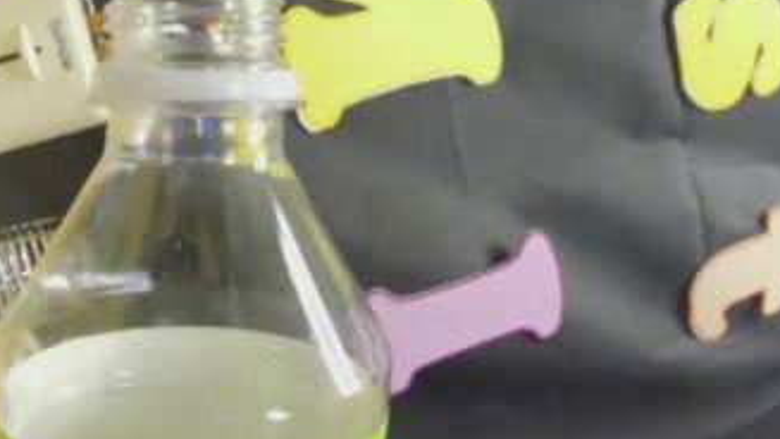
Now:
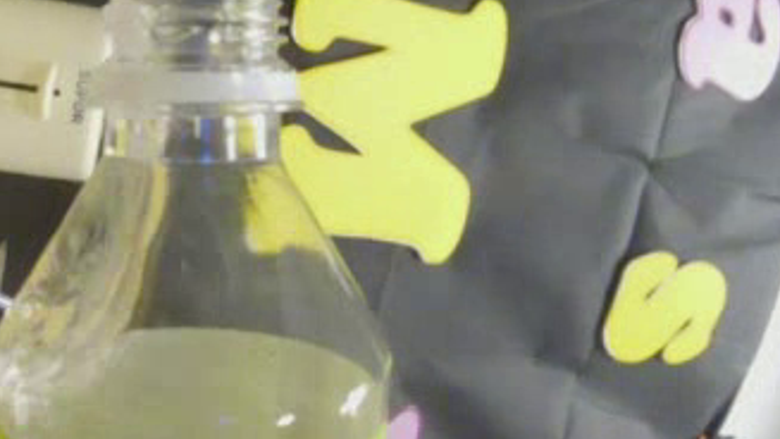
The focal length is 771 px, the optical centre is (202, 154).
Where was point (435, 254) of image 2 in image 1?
[486, 74]
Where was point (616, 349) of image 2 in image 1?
[706, 100]
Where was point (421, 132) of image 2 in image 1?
out of view
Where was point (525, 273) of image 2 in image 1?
[582, 58]
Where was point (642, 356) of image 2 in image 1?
[734, 97]
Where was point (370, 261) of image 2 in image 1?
[428, 107]
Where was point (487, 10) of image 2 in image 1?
out of view
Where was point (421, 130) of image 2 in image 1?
out of view
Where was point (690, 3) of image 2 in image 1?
out of view
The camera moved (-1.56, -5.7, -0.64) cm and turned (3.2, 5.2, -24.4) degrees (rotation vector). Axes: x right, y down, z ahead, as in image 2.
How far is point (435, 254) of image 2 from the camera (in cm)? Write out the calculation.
Same point in image 1: (486, 74)
Lens distortion: too large to triangulate
Depth ~ 94.2 cm
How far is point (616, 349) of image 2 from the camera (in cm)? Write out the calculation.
Same point in image 1: (706, 100)
Lens distortion: too large to triangulate
Depth ~ 101.8 cm
